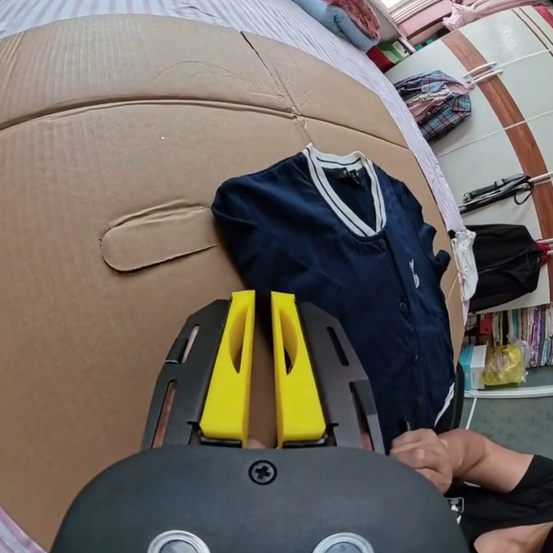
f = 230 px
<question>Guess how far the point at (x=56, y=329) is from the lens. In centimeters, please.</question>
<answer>Roughly 13.6 centimeters.</answer>
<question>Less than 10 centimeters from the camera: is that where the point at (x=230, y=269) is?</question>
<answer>No.</answer>
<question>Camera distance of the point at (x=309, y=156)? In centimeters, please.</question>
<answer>Roughly 37.7 centimeters.</answer>
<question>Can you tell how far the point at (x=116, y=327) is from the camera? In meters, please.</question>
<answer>Roughly 0.171 meters.</answer>
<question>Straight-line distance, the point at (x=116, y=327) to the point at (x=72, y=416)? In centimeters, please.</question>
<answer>Roughly 9.4 centimeters.</answer>
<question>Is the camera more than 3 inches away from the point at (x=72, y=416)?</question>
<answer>Yes.</answer>
